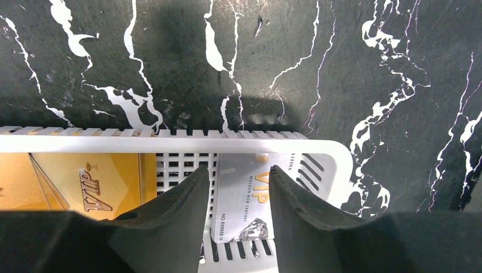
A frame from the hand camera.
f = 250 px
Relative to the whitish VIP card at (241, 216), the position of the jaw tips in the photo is higher.
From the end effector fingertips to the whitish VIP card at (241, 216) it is 4.7 centimeters.
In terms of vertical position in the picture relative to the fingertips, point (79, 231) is further down.
